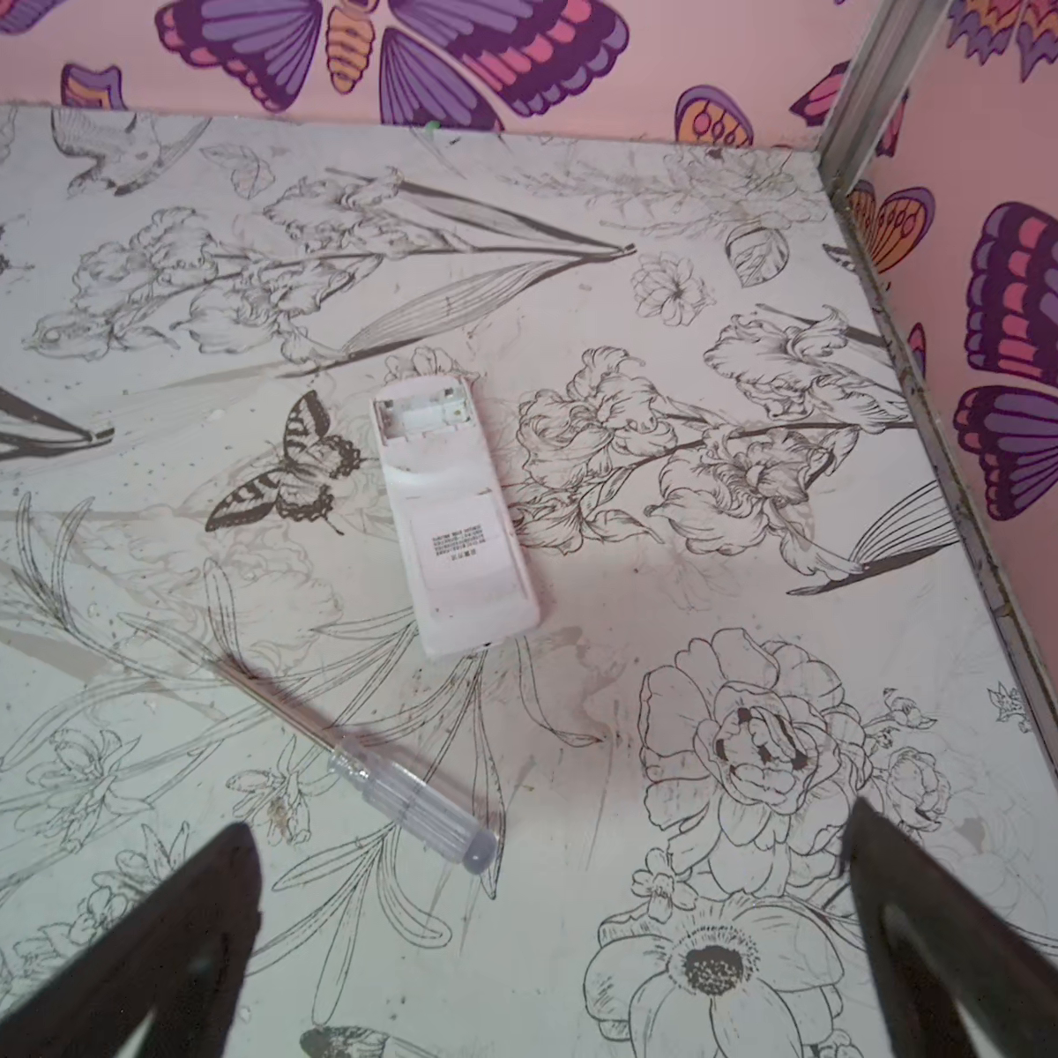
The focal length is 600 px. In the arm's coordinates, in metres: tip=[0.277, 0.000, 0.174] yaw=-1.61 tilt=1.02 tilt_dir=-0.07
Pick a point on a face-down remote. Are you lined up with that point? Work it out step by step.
Face-down remote: pixel (456, 511)
Going straight down, the gripper lands at: (524, 885)
Offset right in the image ≈ -0.037 m
Offset up in the image ≈ 0.148 m
Image right, in the arm's axes = (cos(yaw), sin(yaw)) = (cos(-1.61), sin(-1.61)) = (-0.039, -0.999)
Image up, in the arm's axes = (-sin(yaw), cos(yaw)) = (0.999, -0.039)
Move = offset right × image right + offset up × image up = -0.037 × (-0.039, -0.999) + 0.148 × (0.999, -0.039) = (0.149, 0.031) m
Goal = tip + move = (0.277, 0.000) + (0.149, 0.031) = (0.426, 0.031) m
Length of the move = √(0.149² + 0.031²) = 0.152 m
Lined up (within 0.02 m)? 0.152 ≥ 0.02, so no
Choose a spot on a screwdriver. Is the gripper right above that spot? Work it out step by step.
Screwdriver: pixel (409, 807)
Going straight down, the gripper lands at: (524, 885)
Offset right in the image ≈ -0.045 m
Offset up in the image ≈ 0.024 m
Image right, in the arm's axes = (cos(yaw), sin(yaw)) = (cos(-1.61), sin(-1.61)) = (-0.039, -0.999)
Image up, in the arm's axes = (-sin(yaw), cos(yaw)) = (0.999, -0.039)
Move = offset right × image right + offset up × image up = -0.045 × (-0.039, -0.999) + 0.024 × (0.999, -0.039) = (0.026, 0.044) m
Goal = tip + move = (0.277, 0.000) + (0.026, 0.044) = (0.303, 0.044) m
Length of the move = √(0.026² + 0.044²) = 0.051 m
Lined up (within 0.02 m)? 0.051 ≥ 0.02, so no
